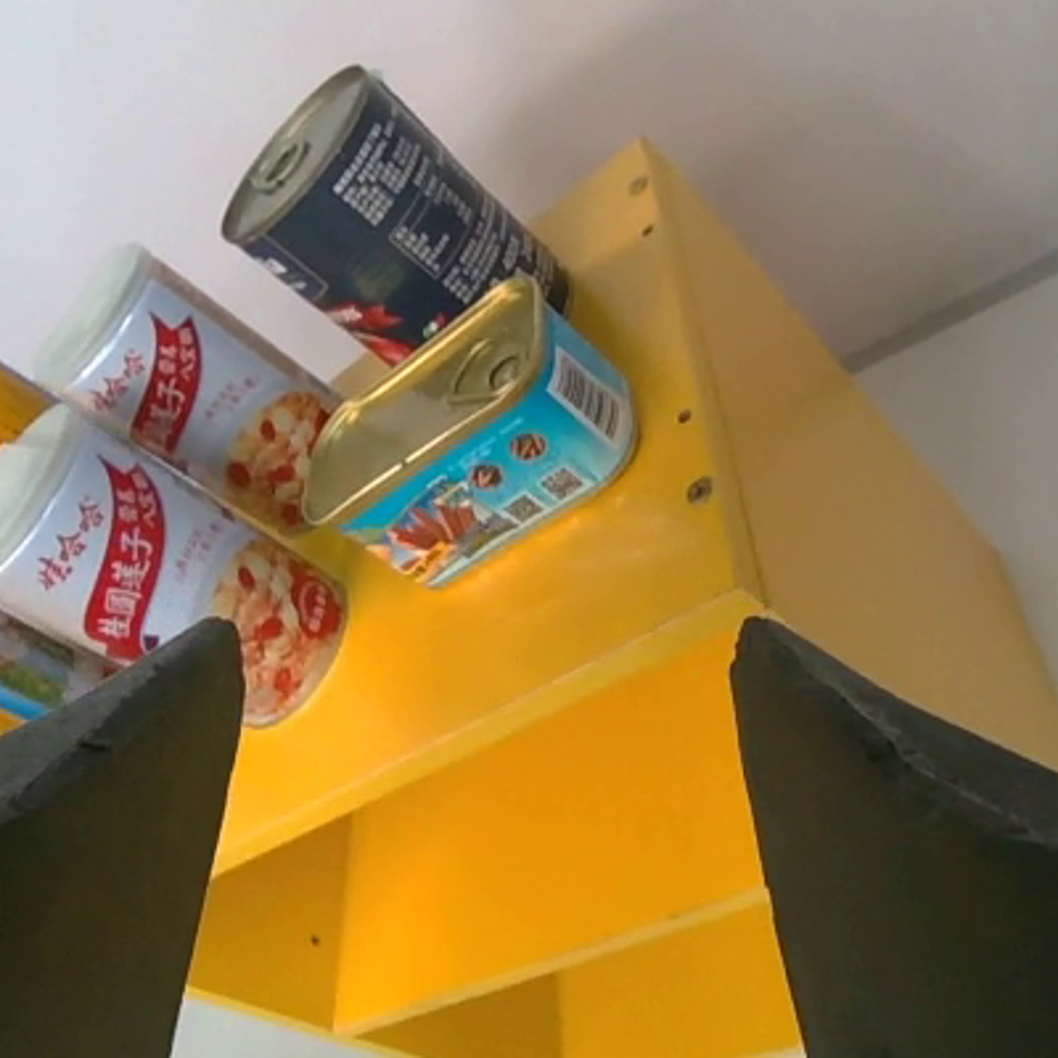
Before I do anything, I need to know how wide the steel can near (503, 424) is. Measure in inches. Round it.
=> About 4 inches.
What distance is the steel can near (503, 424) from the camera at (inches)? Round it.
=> About 11 inches.
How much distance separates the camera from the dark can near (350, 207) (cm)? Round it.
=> About 33 centimeters.
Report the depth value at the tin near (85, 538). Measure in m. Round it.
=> About 0.32 meters.
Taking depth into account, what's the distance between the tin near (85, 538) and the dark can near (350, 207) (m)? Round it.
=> About 0.13 meters.
